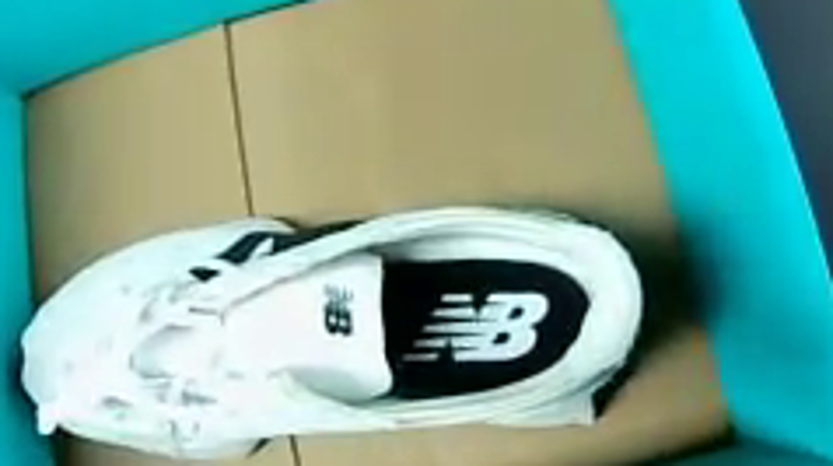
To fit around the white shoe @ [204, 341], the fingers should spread 7.4 cm.
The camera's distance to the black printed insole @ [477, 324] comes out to 30.6 cm.
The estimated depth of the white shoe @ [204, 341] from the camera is 27.1 cm.
